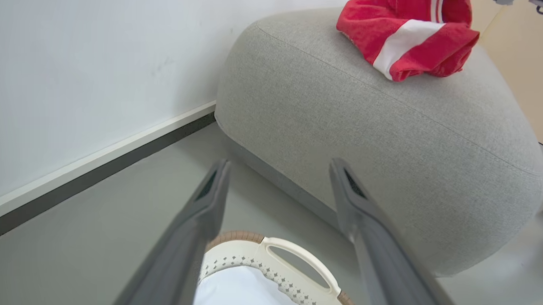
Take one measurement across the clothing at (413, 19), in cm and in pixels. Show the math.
Actual size ≈ 18.3 cm
Edges: (339, 19), (471, 19)
Size in pixels = 471 - 339 = 132 px
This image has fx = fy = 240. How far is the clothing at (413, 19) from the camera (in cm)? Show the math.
Distance = focal length * actual size / size in pixels = 240 * 18.3 / 132 = 33.3 cm
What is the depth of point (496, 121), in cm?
33.6
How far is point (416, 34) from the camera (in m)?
0.325
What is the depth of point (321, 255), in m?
0.488
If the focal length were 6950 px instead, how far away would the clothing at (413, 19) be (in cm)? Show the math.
Distance = focal length * actual size / size in pixels = 6950 * 18.3 / 132 = 963.5 cm
